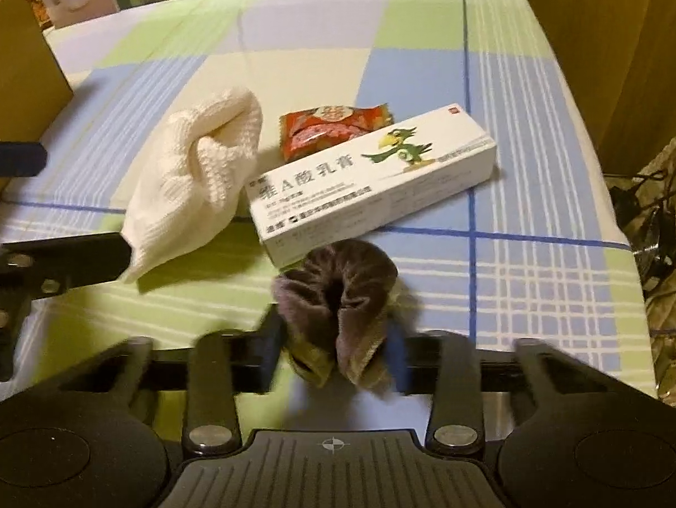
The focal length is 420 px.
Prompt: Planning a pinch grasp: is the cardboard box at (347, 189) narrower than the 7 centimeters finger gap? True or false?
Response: True.

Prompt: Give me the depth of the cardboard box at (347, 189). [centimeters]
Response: About 19.4 centimeters.

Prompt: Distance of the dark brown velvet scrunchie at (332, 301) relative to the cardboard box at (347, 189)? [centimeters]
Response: About 6.9 centimeters.

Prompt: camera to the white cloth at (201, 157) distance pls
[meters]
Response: About 0.180 meters.

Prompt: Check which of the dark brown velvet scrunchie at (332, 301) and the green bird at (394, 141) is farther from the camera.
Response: The green bird.

